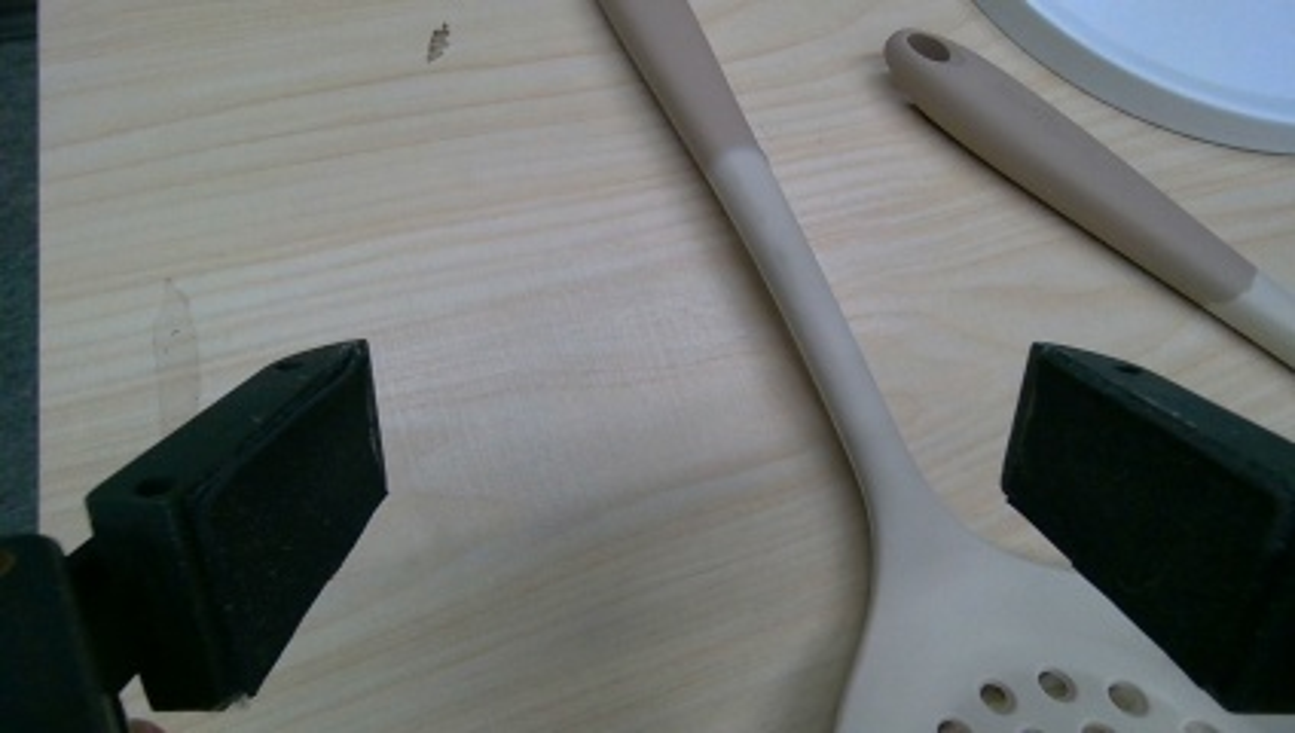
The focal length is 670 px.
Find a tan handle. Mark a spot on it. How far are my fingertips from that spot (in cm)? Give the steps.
Where the fingertips would meet: at (705, 378), depth ≈ 11.2 cm
Tan handle: at (978, 102), depth ≈ 19.0 cm
Ahead = object depth − fingertip depth = 19.0 − 11.2 = 7.8 cm
Right of the fingertips ≈ 8.6 cm
Down from the fingertips ≈ -7.8 cm
Distance = √(ahead² + right² + down²) = √(7.8² + 8.6² + (-7.8)²) = 14.0 cm
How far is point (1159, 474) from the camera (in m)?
0.073
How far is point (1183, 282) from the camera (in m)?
0.182
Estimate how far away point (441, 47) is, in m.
0.202
